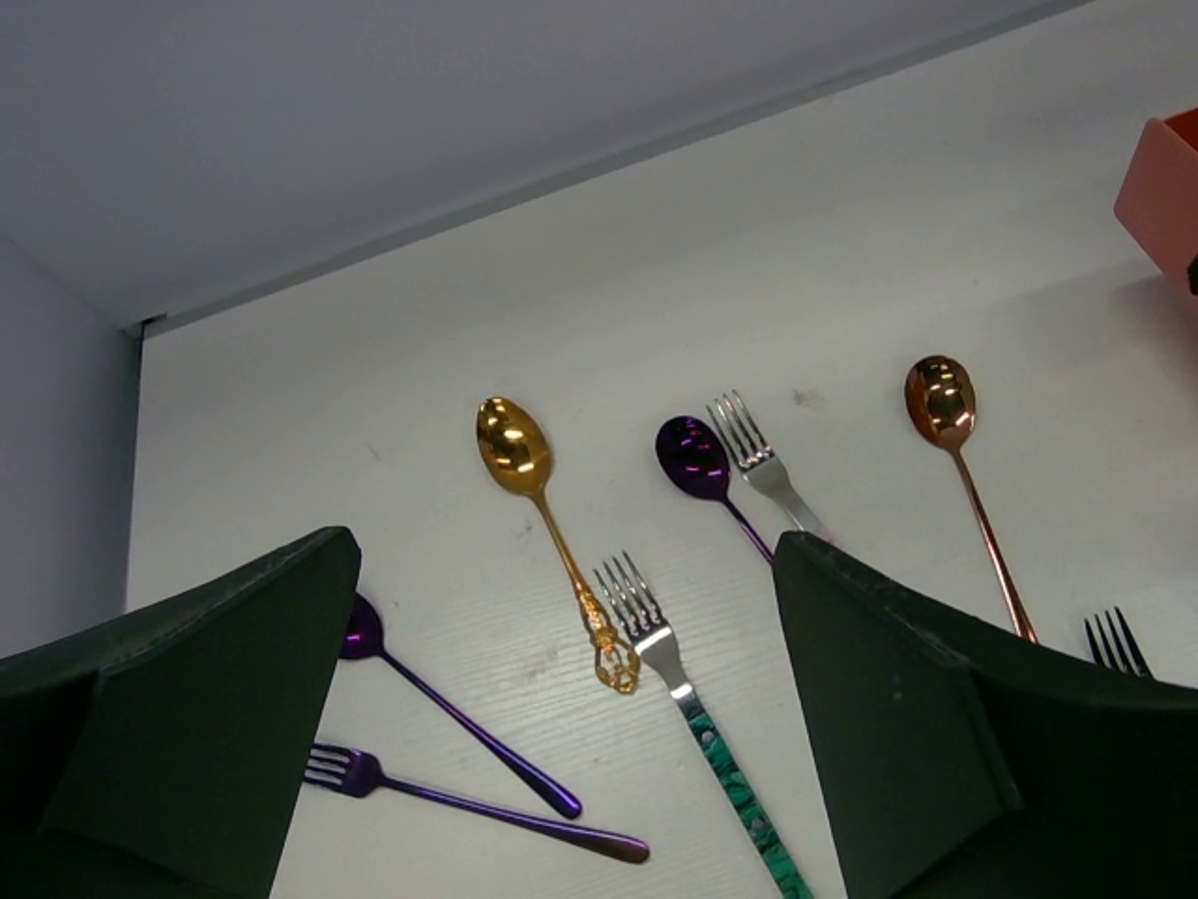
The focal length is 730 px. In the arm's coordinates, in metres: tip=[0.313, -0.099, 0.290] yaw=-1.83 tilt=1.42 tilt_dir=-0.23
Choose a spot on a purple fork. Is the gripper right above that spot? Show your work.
Purple fork: at (350, 772)
Spot straight below the gripper: (685, 754)
Offset right in the picture ≈ -0.187 m
Offset up in the picture ≈ -0.006 m
Picture right, in the arm's axes = (cos(yaw), sin(yaw)) = (cos(-1.83), sin(-1.83)) = (-0.256, -0.967)
Picture up, in the arm's axes = (-sin(yaw), cos(yaw)) = (0.967, -0.256)
Move = offset right · picture right + offset up · picture up = -0.187 · (-0.256, -0.967) + (-0.006) · (0.967, -0.256) = (0.042, 0.182) m
New position = tip + move = (0.313, -0.099) + (0.042, 0.182) = (0.355, 0.083) m
Length of the move = √(0.042² + 0.182²) = 0.187 m
Lined up (within 0.02 m)? 0.187 ≥ 0.02, so no
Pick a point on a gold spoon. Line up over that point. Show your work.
Gold spoon: at (513, 448)
Spot straight below the gripper: (685, 754)
Offset right in the picture ≈ -0.095 m
Offset up in the picture ≈ 0.180 m
Picture right, in the arm's axes = (cos(yaw), sin(yaw)) = (cos(-1.83), sin(-1.83)) = (-0.256, -0.967)
Picture up, in the arm's axes = (-sin(yaw), cos(yaw)) = (0.967, -0.256)
Move = offset right · picture right + offset up · picture up = -0.095 · (-0.256, -0.967) + 0.180 · (0.967, -0.256) = (0.198, 0.046) m
New position = tip + move = (0.313, -0.099) + (0.198, 0.046) = (0.511, -0.053) m
Length of the move = √(0.198² + 0.046²) = 0.203 m
Already lined up (within 0.02 m)? 0.203 ≥ 0.02, so no
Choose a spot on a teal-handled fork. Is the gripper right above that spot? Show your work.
Teal-handled fork: at (629, 598)
Spot straight below the gripper: (685, 754)
Offset right in the picture ≈ -0.027 m
Offset up in the picture ≈ 0.086 m
Picture right, in the arm's axes = (cos(yaw), sin(yaw)) = (cos(-1.83), sin(-1.83)) = (-0.256, -0.967)
Picture up, in the arm's axes = (-sin(yaw), cos(yaw)) = (0.967, -0.256)
Move = offset right · picture right + offset up · picture up = -0.027 · (-0.256, -0.967) + 0.086 · (0.967, -0.256) = (0.090, 0.004) m
New position = tip + move = (0.313, -0.099) + (0.090, 0.004) = (0.403, -0.095) m
Length of the move = √(0.090² + 0.004²) = 0.090 m
Lined up (within 0.02 m)? 0.090 ≥ 0.02, so no
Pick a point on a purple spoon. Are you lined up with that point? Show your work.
Purple spoon: at (364, 635)
Spot straight below the gripper: (685, 754)
Offset right in the picture ≈ -0.186 m
Offset up in the picture ≈ 0.068 m
Picture right, in the arm's axes = (cos(yaw), sin(yaw)) = (cos(-1.83), sin(-1.83)) = (-0.256, -0.967)
Picture up, in the arm's axes = (-sin(yaw), cos(yaw)) = (0.967, -0.256)
Move = offset right · picture right + offset up · picture up = -0.186 · (-0.256, -0.967) + 0.068 · (0.967, -0.256) = (0.113, 0.162) m
New position = tip + move = (0.313, -0.099) + (0.113, 0.162) = (0.426, 0.063) m
Length of the move = √(0.113² + 0.162²) = 0.198 m
Lined up (within 0.02 m)? 0.198 ≥ 0.02, so no
